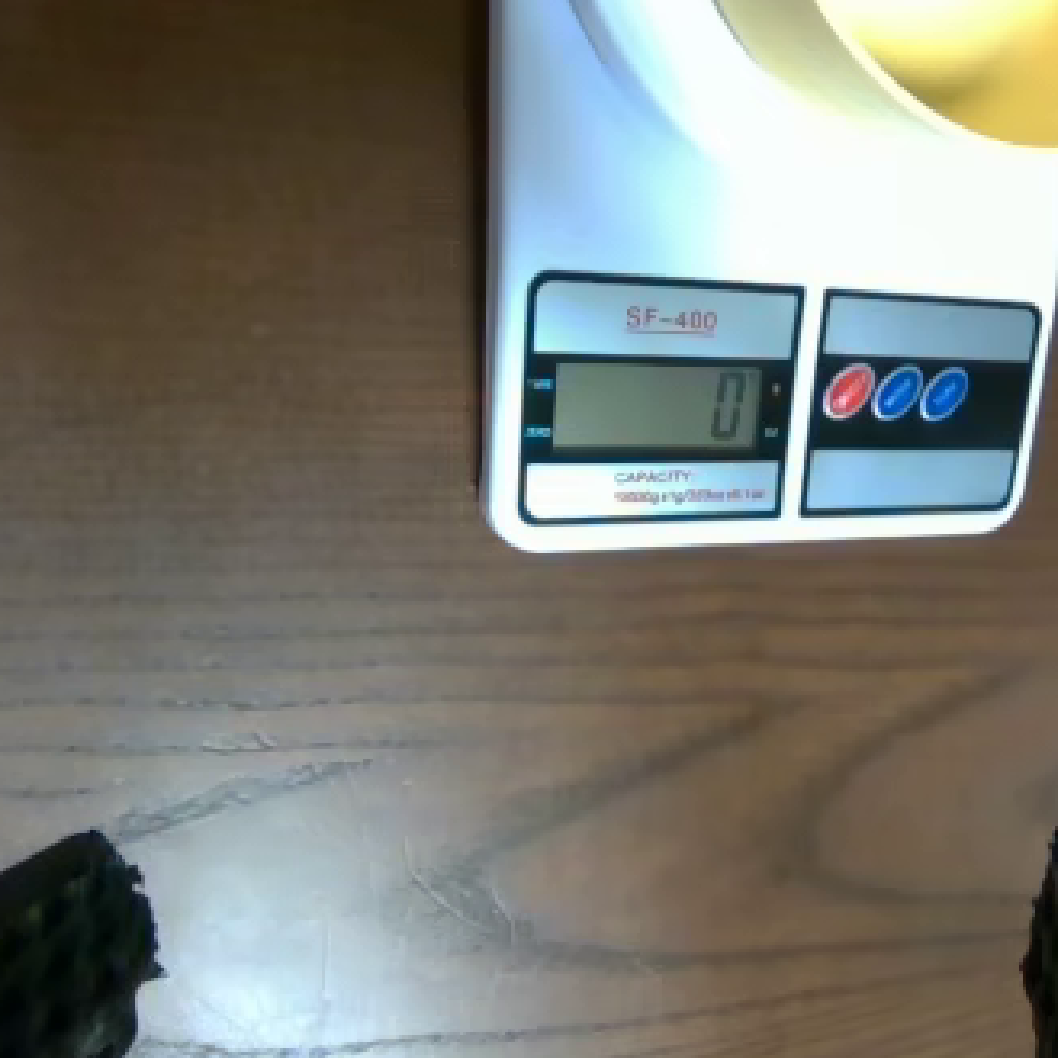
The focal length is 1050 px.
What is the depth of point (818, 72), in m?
0.19
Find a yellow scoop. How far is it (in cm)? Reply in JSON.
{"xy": [1033, 56], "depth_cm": 22.8}
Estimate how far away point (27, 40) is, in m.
0.20
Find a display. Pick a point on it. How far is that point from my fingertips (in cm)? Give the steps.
Where the fingertips would meet: pixel (587, 911), depth ≈ 9.5 cm
Display: pixel (628, 406), depth ≈ 23.5 cm
Ahead = object depth - fingertip depth = 23.5 - 9.5 = 14.0 cm
Right of the fingertips ≈ 0.8 cm
Down from the fingertips ≈ -6.4 cm
Distance = √(ahead² + right² + down²) = √(14.0² + 0.8² + (-6.4)²) = 15.4 cm
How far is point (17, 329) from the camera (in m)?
0.20
